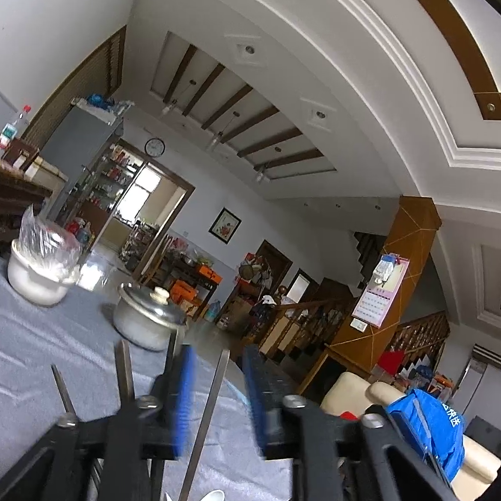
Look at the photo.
Depth reading at the white bowl in inches? Return JSON. Answer: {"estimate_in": 17.0}
width check, the lidded steel pot vs 20 inches: is it wider
Return JSON. Answer: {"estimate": false}
